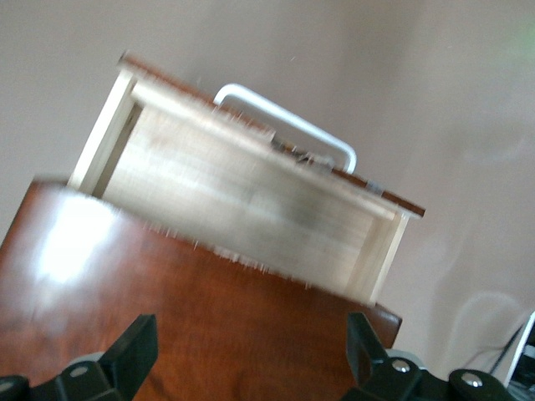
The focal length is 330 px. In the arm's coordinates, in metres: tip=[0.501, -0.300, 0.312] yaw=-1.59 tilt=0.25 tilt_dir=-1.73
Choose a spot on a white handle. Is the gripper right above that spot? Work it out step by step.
White handle: pixel (240, 92)
Spot straight below the gripper: (225, 263)
Gap right in the picture ≈ 0.051 m
Gap up in the picture ≈ 0.186 m
Picture right, in the arm's axes = (cos(yaw), sin(yaw)) = (cos(-1.59), sin(-1.59)) = (-0.019, -1.000)
Picture up, in the arm's axes = (-sin(yaw), cos(yaw)) = (1.000, -0.019)
Move = gap right * picture right + gap up * picture up = 0.051 * (-0.019, -1.000) + 0.186 * (1.000, -0.019) = (0.185, -0.055) m
New position = tip + move = (0.501, -0.300) + (0.185, -0.055) = (0.686, -0.355) m
Length of the move = sqrt(0.185^2 + (-0.055)^2) = 0.193 m
Lined up (within 0.02 m)? 0.193 >= 0.02, so no
